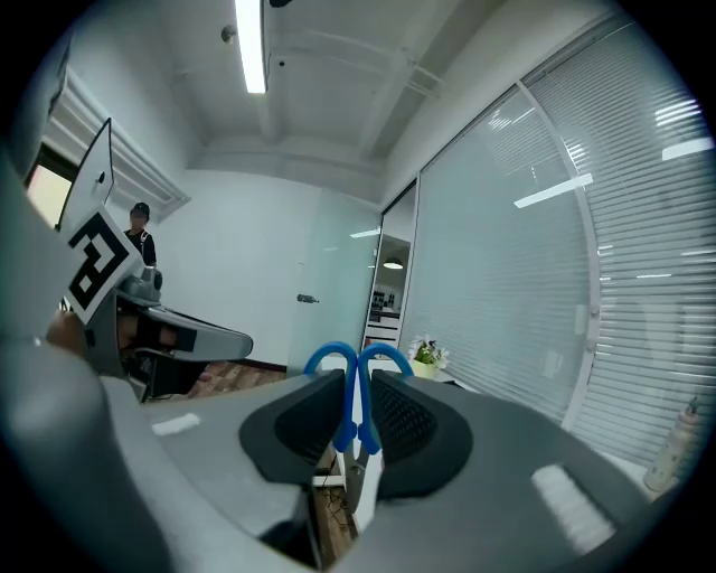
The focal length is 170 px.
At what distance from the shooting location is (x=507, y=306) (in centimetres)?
56.4

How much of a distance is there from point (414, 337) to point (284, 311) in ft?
4.997

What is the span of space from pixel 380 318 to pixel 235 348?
266.1cm

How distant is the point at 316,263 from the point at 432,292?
4.656ft

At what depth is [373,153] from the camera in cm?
249.7

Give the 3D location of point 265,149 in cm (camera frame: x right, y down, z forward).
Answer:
(-147.7, -218.5, 205.4)

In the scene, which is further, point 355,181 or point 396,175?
point 355,181

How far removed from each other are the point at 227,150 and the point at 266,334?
9.701 feet

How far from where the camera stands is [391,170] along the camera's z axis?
88.56 inches

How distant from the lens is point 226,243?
5.944 feet

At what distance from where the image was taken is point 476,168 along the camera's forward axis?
30.92 inches

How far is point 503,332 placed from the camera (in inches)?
21.86

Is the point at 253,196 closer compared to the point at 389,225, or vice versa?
the point at 253,196

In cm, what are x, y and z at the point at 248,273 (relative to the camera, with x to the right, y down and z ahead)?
(-134.8, -16.0, 186.8)

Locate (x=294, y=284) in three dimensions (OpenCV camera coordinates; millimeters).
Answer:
(-781, -22, 1997)

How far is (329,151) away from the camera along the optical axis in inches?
92.04

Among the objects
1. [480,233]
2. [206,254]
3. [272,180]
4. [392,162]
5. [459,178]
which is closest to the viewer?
[480,233]

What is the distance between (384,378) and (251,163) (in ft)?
10.341

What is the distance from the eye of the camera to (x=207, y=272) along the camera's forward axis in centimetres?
173.9

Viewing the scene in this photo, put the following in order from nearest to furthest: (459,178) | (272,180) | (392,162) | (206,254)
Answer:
(459,178) < (206,254) < (272,180) < (392,162)

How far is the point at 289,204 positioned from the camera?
2.038 metres

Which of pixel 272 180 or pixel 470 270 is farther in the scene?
pixel 272 180

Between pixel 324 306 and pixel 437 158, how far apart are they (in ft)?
6.359
